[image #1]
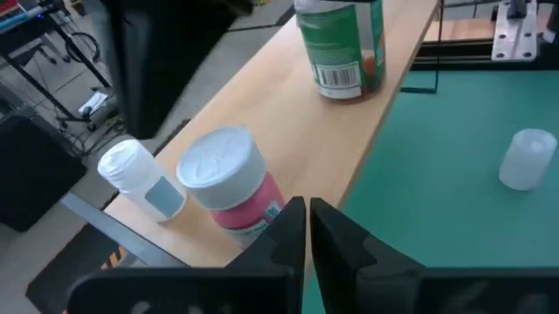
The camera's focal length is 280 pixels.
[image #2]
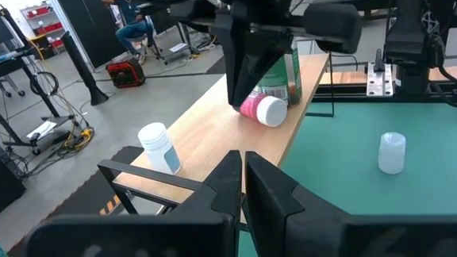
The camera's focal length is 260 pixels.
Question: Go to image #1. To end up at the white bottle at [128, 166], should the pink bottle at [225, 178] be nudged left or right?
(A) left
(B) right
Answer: (A)

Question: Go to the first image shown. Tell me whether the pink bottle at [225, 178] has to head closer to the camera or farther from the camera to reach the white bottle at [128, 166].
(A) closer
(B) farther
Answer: (B)

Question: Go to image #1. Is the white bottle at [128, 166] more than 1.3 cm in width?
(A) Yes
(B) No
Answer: (A)

